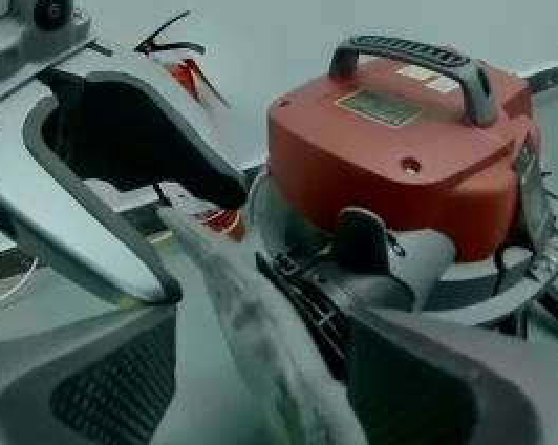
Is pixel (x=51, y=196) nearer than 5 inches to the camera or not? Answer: yes
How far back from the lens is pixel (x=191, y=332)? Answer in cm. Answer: 59.2 centimetres
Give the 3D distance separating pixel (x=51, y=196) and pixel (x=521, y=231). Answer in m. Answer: 0.276 metres
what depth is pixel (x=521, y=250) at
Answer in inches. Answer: 8.1 inches
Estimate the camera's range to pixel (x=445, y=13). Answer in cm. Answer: 61.8 centimetres
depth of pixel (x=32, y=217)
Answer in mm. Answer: 85 millimetres
